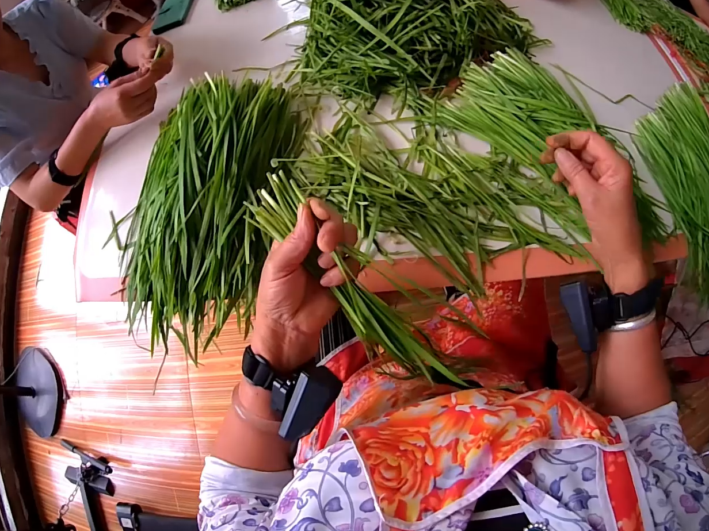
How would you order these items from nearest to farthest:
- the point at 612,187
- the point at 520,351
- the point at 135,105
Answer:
1. the point at 612,187
2. the point at 135,105
3. the point at 520,351

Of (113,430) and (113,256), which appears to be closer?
(113,256)

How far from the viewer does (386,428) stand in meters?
0.27

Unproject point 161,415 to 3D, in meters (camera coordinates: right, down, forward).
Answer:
(-0.696, 0.559, 1.061)

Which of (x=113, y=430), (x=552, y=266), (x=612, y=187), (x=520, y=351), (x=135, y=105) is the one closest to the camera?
(x=612, y=187)

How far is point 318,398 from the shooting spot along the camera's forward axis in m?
0.27

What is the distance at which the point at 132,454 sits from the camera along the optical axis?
3.343 ft

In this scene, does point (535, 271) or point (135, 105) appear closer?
point (535, 271)

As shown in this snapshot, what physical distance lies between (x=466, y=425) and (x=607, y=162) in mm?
252

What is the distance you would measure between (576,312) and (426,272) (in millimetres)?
164

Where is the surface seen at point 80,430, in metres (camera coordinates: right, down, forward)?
(-1.116, 0.706, 1.004)

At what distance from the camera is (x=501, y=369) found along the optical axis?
0.41 metres

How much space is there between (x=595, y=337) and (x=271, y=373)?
0.30 meters

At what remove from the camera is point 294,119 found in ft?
1.42

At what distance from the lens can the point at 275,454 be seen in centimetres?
28.9

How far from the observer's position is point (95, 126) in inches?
15.68

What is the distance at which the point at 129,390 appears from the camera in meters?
1.07

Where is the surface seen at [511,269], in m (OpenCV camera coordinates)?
(0.176, 0.006, 0.370)

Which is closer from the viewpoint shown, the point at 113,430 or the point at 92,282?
the point at 92,282

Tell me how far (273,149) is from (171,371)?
1026mm

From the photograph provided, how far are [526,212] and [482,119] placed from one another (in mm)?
131

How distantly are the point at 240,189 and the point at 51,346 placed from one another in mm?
1622

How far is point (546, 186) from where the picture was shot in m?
0.39
